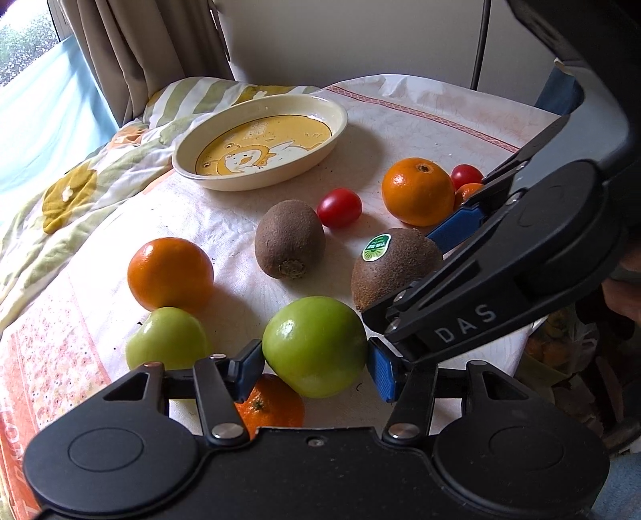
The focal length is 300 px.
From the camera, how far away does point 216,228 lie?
0.843 ft

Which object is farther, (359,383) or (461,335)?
(359,383)

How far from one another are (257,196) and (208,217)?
0.167ft

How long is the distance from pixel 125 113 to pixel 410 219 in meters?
1.347

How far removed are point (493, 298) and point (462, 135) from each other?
0.331 meters

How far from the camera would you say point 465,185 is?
213 millimetres

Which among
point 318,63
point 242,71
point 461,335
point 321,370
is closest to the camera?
point 461,335

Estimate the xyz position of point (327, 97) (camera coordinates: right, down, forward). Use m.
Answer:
(0.018, -0.277, 0.400)

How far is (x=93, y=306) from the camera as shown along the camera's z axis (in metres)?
0.224

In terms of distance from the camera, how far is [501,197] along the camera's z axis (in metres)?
0.151

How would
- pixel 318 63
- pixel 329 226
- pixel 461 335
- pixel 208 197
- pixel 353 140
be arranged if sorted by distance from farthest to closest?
pixel 318 63
pixel 353 140
pixel 208 197
pixel 329 226
pixel 461 335

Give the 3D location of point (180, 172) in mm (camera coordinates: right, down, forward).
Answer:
(-136, -105, 264)

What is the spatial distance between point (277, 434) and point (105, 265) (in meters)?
0.289

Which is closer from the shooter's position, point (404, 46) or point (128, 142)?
point (404, 46)

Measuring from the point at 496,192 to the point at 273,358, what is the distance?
155 millimetres

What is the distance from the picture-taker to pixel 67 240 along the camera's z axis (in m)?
0.570

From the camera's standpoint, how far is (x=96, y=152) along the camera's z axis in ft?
2.990

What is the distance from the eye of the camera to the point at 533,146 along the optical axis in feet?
0.405

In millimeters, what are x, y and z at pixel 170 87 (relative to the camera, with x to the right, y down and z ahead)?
(-570, -747, 893)

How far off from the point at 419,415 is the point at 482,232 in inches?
2.71

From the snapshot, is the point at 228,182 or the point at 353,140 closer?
the point at 228,182

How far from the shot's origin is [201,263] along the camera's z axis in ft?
0.628

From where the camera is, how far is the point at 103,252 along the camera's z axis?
0.875 ft
